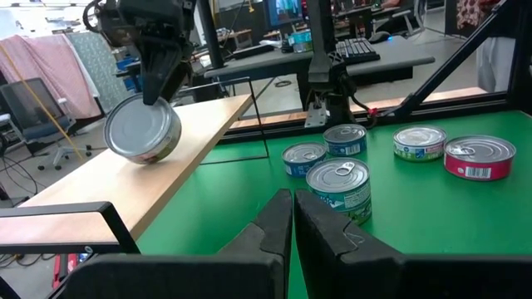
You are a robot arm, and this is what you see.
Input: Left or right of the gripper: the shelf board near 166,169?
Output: Left
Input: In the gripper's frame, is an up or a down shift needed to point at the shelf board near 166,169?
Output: Down
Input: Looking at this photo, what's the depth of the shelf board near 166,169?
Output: About 306 mm
